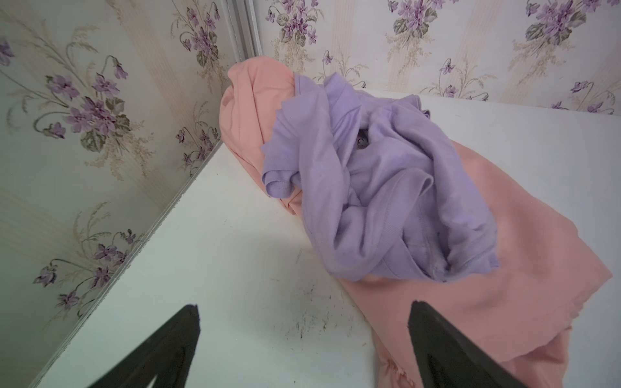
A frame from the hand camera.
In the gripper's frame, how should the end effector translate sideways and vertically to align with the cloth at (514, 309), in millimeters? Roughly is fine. To center the cloth at (514, 309) on the tool axis, the gripper moves 156 millimetres right and 58 millimetres down.
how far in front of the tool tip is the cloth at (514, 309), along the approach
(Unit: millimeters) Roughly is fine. The cloth at (514, 309) lies ahead of the gripper tips, along the gripper axis, by 45 millimetres.
